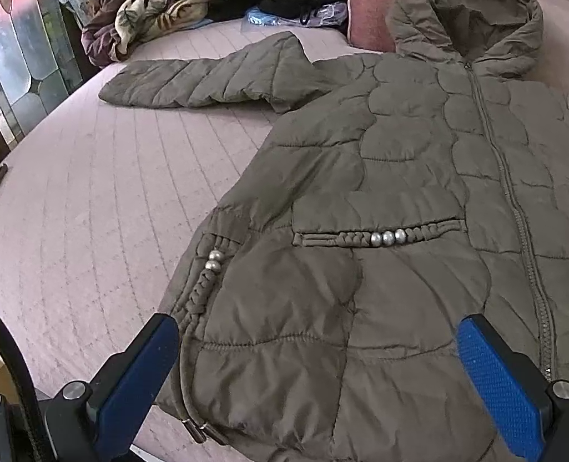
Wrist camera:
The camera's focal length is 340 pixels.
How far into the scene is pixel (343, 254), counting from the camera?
About 23.3 centimeters.
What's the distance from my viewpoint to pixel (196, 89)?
About 44.7 centimeters.
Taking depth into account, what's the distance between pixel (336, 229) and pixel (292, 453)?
About 15.7 centimeters.
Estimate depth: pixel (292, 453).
About 16.2 centimeters.
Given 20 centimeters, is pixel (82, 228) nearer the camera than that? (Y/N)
N.
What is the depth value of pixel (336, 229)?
About 24.8 centimeters.
